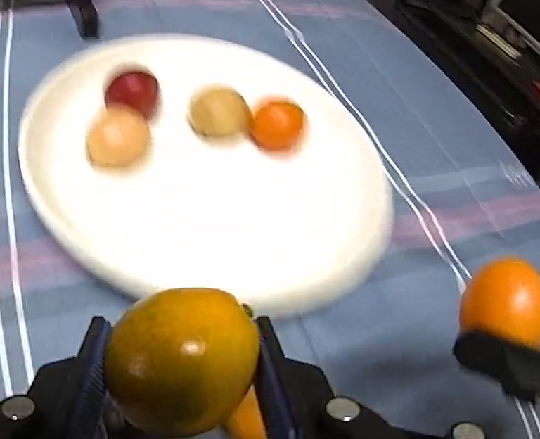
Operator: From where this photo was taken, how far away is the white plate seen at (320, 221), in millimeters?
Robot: 303 mm
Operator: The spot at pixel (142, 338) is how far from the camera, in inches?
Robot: 3.8 in
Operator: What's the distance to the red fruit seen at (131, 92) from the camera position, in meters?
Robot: 0.277 m
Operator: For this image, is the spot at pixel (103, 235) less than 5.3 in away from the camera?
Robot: no
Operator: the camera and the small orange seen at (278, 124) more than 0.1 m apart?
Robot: yes
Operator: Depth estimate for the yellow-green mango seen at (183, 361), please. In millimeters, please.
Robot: 94 mm
